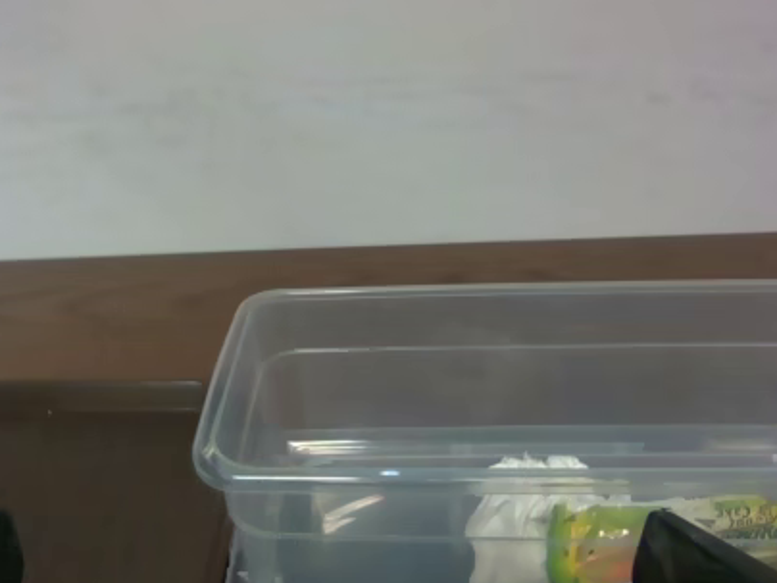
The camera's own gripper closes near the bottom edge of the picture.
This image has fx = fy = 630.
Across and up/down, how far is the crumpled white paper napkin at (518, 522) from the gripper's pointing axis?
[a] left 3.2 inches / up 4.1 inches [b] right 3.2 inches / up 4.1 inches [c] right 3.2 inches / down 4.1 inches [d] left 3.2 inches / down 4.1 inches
[c]
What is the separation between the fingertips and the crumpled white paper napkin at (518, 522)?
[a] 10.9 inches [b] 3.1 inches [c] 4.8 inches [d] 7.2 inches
[d]
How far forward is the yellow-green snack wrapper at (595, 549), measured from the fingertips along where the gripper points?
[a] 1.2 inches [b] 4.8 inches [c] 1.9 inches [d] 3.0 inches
[b]
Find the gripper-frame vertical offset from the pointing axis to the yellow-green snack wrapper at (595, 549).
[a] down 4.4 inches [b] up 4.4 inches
[a]
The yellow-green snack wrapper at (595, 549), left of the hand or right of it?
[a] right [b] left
[a]
